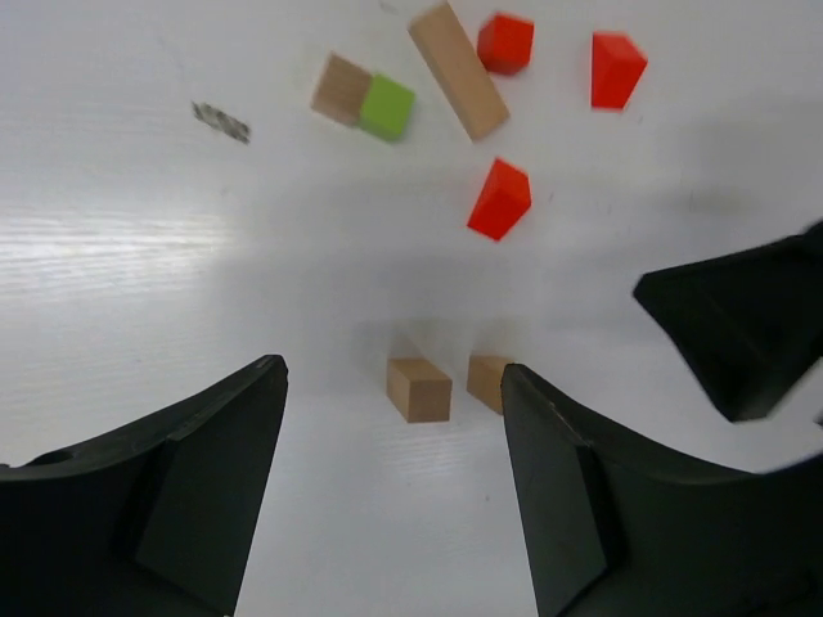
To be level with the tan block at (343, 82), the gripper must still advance 17.7 centimeters.
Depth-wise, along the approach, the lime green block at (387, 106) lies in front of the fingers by 17.5 centimeters.
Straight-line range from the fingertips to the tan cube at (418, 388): 12.4 centimeters.
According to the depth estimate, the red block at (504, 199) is 30.0 centimeters from the camera.
